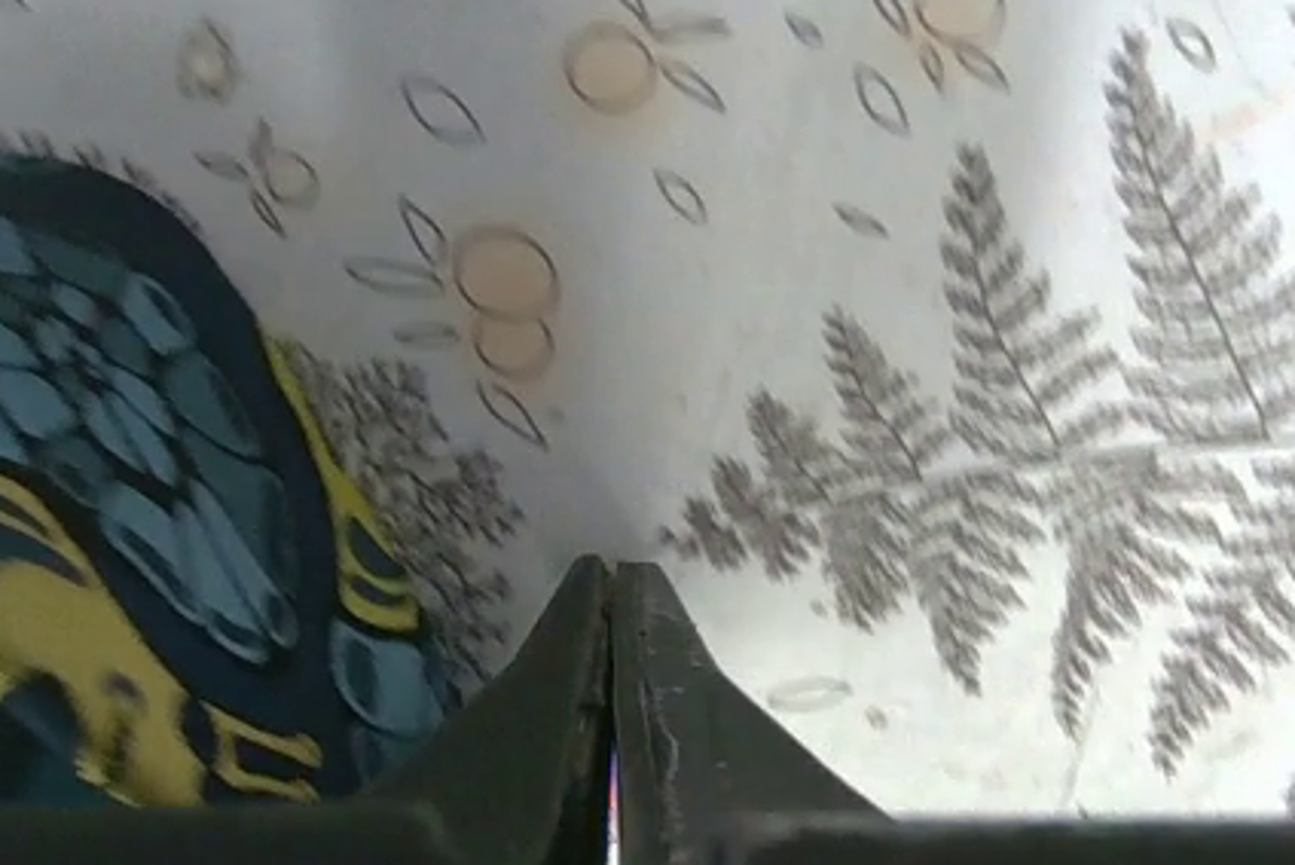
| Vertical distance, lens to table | 0.133 metres |
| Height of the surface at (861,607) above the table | 0.000 metres |
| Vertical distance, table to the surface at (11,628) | 0.050 metres |
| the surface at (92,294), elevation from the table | 0.017 metres |
